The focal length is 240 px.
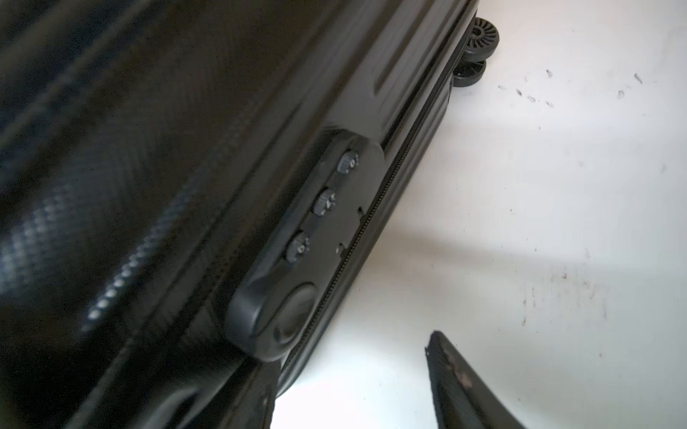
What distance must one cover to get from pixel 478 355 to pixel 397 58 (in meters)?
0.190

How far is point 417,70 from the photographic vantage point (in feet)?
0.456

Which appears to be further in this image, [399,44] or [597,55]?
[597,55]

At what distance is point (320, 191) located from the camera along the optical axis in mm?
81

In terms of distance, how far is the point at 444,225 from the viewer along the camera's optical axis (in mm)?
218

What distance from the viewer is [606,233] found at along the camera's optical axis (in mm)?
184

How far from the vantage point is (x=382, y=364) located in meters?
0.189

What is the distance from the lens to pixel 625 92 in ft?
0.738

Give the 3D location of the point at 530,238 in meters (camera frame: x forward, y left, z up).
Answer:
(0.196, -0.150, -0.020)

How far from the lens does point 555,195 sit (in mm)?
204

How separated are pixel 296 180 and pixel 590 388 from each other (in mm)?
220

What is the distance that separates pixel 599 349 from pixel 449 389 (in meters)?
0.165

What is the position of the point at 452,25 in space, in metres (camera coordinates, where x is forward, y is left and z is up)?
(0.165, -0.073, 0.119)

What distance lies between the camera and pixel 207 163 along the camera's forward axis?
58 mm

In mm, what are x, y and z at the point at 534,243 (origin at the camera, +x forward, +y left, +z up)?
(194, -152, -24)

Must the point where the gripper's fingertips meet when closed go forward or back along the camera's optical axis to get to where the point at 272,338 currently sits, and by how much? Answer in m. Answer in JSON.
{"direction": "back", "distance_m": 0.022}

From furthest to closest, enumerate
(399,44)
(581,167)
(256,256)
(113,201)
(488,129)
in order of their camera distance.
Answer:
(488,129)
(581,167)
(399,44)
(256,256)
(113,201)

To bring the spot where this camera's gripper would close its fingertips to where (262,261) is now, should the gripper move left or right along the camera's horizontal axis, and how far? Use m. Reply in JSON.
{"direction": "left", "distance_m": 0.025}

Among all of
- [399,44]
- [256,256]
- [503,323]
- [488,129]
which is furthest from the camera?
[488,129]

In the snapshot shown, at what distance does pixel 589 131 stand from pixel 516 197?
0.303ft

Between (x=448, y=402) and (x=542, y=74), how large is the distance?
318 mm

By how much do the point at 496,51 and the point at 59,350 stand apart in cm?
39.2

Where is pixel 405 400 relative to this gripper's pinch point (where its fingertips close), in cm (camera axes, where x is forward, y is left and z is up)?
(8.0, -4.3, -7.8)

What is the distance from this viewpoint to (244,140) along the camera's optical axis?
0.205 ft

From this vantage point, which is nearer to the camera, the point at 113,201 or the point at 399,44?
the point at 113,201

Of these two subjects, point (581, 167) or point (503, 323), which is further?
point (581, 167)

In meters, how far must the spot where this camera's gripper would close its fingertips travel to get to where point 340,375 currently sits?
0.122
